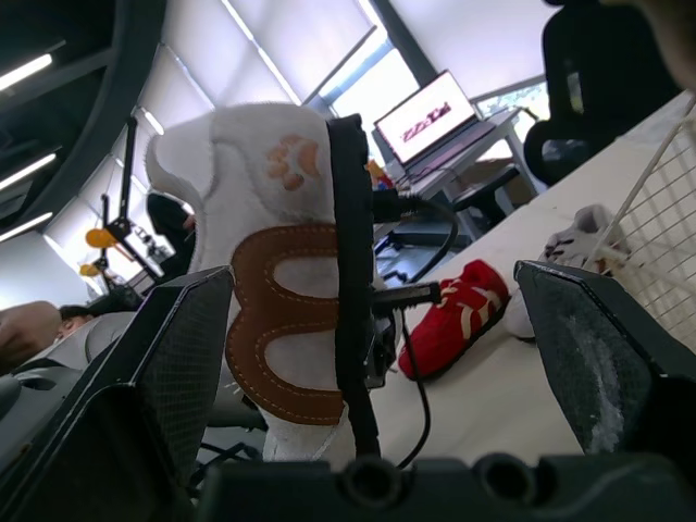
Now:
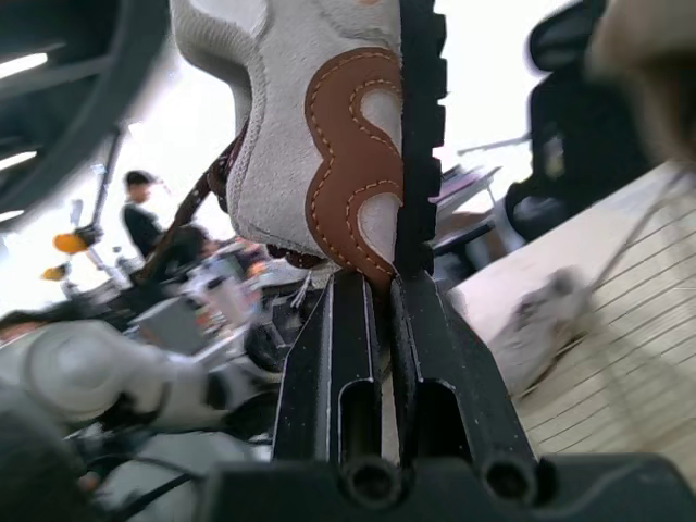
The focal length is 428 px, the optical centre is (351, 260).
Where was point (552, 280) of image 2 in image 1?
[578, 219]
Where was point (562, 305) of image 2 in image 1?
[589, 241]
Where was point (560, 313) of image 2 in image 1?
[587, 250]
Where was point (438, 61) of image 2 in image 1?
moved
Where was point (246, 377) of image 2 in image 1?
hidden
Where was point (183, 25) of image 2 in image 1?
moved
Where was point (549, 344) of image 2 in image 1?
hidden
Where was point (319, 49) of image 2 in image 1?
moved
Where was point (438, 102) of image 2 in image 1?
moved
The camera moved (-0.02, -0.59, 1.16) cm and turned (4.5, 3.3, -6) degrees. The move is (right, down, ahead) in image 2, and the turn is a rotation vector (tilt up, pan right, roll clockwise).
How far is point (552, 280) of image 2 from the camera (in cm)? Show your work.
Same point in image 1: (578, 219)
Lens distortion: small
Corrected for the turn = (578, 219) rotated by (-4.5, -3.3, 6) degrees = (548, 275)
Shift in y = 275 - 280 = -5 px, too small to triangulate
Depth ~ 46.5 cm
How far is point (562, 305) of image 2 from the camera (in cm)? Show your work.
Same point in image 1: (589, 241)
Lens distortion: small
Corrected for the turn = (589, 241) rotated by (-4.5, -3.3, 6) degrees = (557, 298)
Shift in y = 298 - 305 = -7 px, too small to triangulate
Depth ~ 43.6 cm
